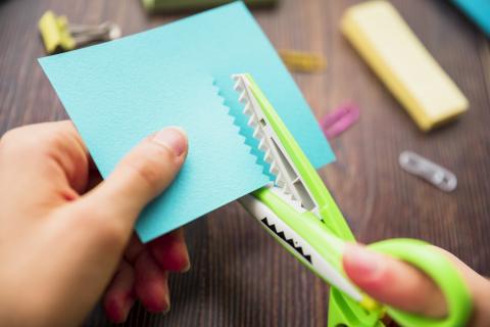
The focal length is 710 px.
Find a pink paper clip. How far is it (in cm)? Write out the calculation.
Position in the image: (340, 120)
Endpoints: (324, 132), (357, 106)
Span in pixels = √((357 − 324)² + (132 − 106)²) = 42 px
Physical span ≈ 1.9 cm
Distance from the camera = focal length × physical span ÷ span in pixels = 710 × 1.9 ÷ 42 = 32.1 cm
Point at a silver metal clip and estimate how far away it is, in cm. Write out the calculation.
Position in the image: (428, 171)
Endpoints: (400, 155), (455, 186)
Span in pixels = √((455 − 400)² + (186 − 155)²) = 63 px
Physical span ≈ 2.8 cm
Distance from the camera = focal length × physical span ÷ span in pixels = 710 × 2.8 ÷ 63 = 31.6 cm
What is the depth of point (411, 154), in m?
0.316
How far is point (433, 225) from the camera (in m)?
0.301
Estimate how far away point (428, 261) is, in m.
0.202
